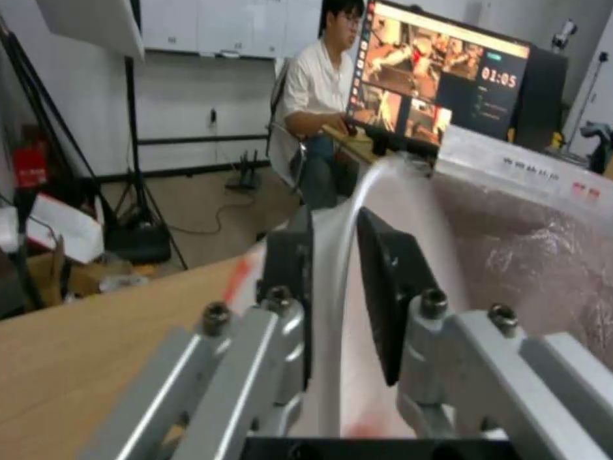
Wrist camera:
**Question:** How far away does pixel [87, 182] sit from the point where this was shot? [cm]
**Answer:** Approximately 228.8 centimeters.

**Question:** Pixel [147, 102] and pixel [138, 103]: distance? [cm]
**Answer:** Approximately 6.7 centimeters.

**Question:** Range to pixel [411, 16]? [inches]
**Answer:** Approximately 46.9 inches.

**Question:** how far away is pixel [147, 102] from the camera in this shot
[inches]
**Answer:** Approximately 98.6 inches.

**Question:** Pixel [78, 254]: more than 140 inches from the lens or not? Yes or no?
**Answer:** No.

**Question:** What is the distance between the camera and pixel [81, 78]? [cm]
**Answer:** Approximately 225.8 centimeters.

